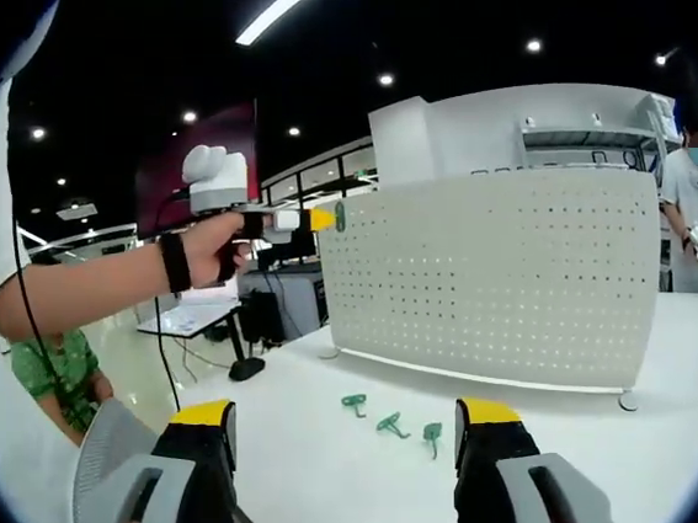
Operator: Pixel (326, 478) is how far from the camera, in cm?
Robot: It's 24.4 cm away.
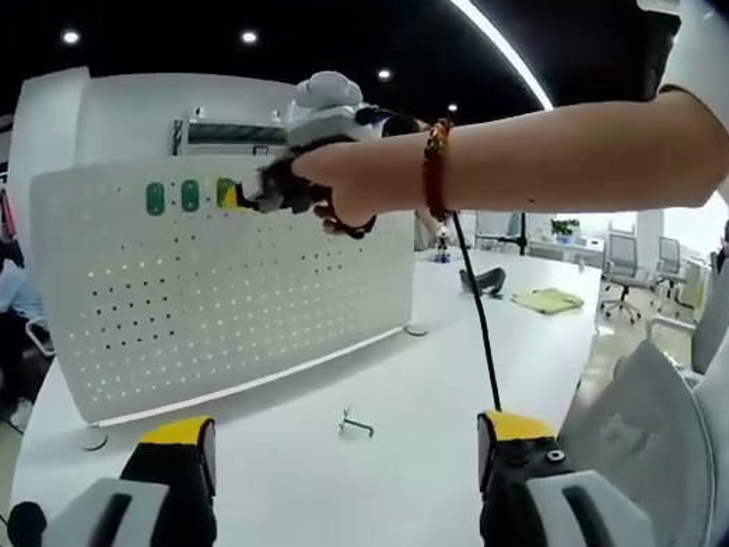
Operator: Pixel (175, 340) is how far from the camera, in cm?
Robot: It's 35.4 cm away.
